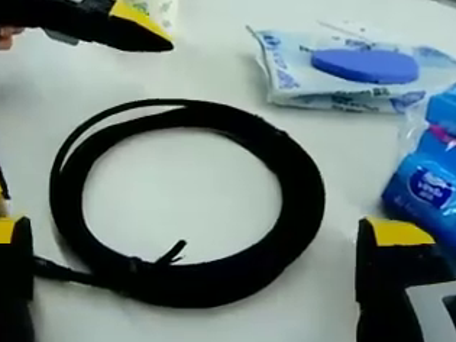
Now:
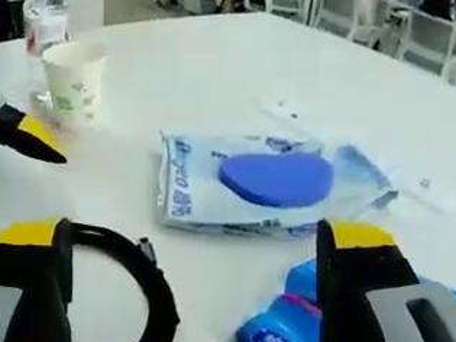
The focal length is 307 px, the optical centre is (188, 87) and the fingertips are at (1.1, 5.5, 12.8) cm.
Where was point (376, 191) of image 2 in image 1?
out of view
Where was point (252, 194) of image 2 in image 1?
[351, 72]
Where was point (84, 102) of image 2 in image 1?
[162, 7]
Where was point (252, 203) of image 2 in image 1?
[352, 81]
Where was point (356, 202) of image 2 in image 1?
[445, 80]
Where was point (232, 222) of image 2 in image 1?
[341, 91]
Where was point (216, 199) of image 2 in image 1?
[318, 78]
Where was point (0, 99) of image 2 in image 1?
out of view
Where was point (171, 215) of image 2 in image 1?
[279, 89]
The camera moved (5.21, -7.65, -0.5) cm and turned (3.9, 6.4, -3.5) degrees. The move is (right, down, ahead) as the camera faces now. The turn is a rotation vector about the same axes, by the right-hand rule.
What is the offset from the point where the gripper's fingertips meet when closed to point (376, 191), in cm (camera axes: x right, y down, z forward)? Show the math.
Match in image 1: out of view, so can't triangulate
Estimated depth ~ 22.3 cm
Right of the camera ~ 16.5 cm
Down from the camera ~ 9.2 cm
Offset = (right, down, depth) - fingertips = (16.5, 9.2, 22.3) - (1.1, 5.5, 12.8) = (15.4, 3.7, 9.5) cm
Between the fingers? no
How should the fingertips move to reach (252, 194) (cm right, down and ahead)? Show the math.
Match in image 1: (351, 72)
Lens distortion: too large to triangulate
Estimated depth ~ 23.3 cm
Right of the camera ~ 5.1 cm
Down from the camera ~ 8.7 cm
Offset = (right, down, depth) - fingertips = (5.1, 8.7, 23.3) - (1.1, 5.5, 12.8) = (4.0, 3.2, 10.5) cm
Between the fingers? no
